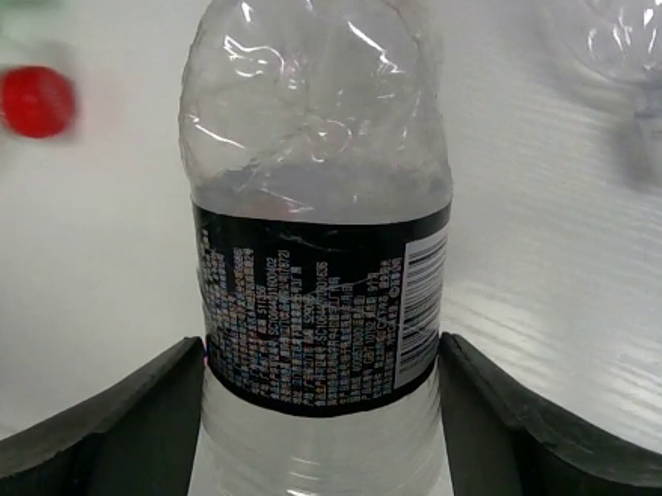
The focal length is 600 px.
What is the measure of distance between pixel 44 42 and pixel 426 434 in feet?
0.80

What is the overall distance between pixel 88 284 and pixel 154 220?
0.182ft

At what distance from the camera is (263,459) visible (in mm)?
129

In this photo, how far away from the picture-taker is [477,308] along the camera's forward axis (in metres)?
0.23

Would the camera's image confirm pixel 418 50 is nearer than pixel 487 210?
Yes

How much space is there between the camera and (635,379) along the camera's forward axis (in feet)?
0.71

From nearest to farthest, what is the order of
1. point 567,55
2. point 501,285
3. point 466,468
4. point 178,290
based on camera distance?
1. point 466,468
2. point 567,55
3. point 501,285
4. point 178,290

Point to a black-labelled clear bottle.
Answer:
(318,177)

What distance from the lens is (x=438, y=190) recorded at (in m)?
0.12

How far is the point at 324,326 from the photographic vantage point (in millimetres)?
115

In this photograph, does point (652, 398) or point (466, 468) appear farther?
point (652, 398)

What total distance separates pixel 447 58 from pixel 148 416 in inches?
6.52

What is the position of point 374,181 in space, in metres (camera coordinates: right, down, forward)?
(0.008, -0.012, 0.110)

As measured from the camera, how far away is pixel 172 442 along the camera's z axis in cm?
11.3

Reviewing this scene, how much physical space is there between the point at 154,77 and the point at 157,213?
59 mm

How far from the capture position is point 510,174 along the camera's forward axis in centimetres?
21.6

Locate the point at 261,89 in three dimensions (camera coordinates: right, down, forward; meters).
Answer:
(-0.013, -0.029, 0.111)

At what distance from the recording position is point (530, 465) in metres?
0.07
